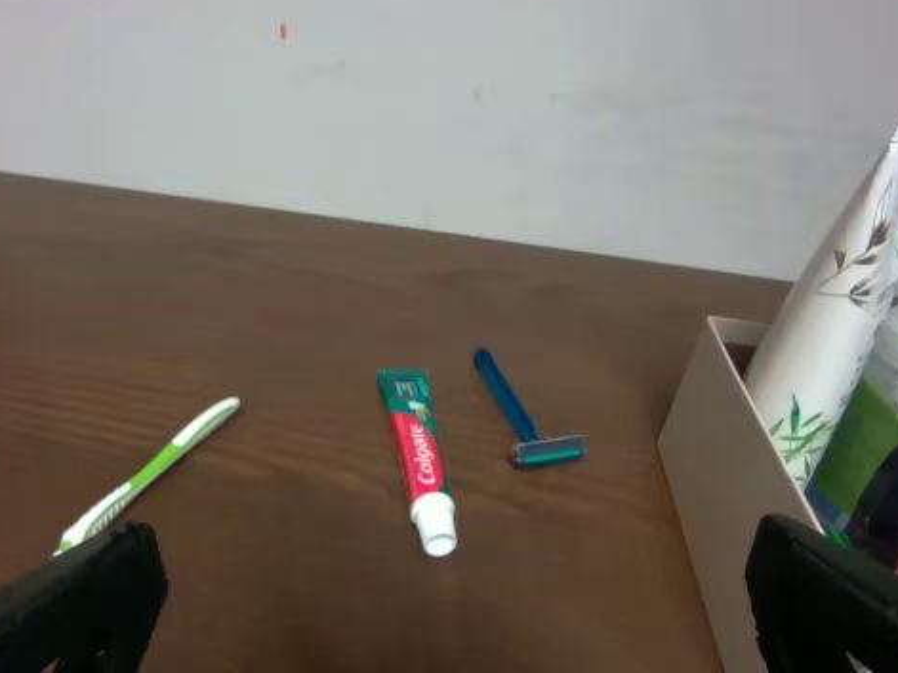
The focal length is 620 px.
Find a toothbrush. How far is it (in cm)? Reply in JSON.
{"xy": [204, 428], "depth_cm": 34.0}
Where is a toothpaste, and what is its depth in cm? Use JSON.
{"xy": [405, 384], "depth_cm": 38.7}
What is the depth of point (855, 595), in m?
0.07
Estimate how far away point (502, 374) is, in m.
0.41
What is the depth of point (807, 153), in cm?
54.8
